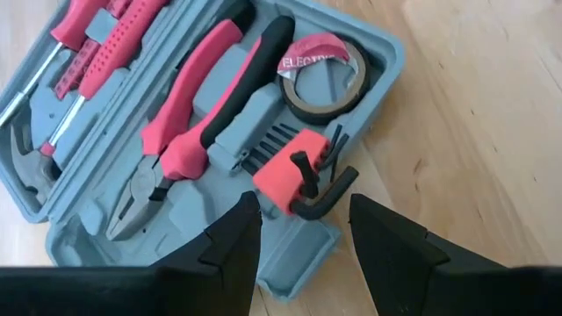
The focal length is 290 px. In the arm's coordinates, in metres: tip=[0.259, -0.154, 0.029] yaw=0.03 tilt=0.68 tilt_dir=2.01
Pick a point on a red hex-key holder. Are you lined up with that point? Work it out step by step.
Red hex-key holder: at (294, 171)
Going straight down, the gripper lands at: (325, 217)
Offset right in the image ≈ -0.008 m
Offset up in the image ≈ 0.018 m
Image right, in the arm's axes = (cos(yaw), sin(yaw)) = (cos(0.03), sin(0.03)) = (1.000, 0.030)
Image up, in the arm's axes = (-sin(yaw), cos(yaw)) = (-0.030, 1.000)
Move = offset right × image right + offset up × image up = -0.008 × (1.000, 0.030) + 0.018 × (-0.030, 1.000) = (-0.009, 0.018) m
Goal = tip + move = (0.259, -0.154) + (-0.009, 0.018) = (0.250, -0.136) m
Length of the move = √((-0.009)² + 0.018²) = 0.02012 m
Lined up (within 0.02 m)? 0.02012 ≥ 0.02, so no
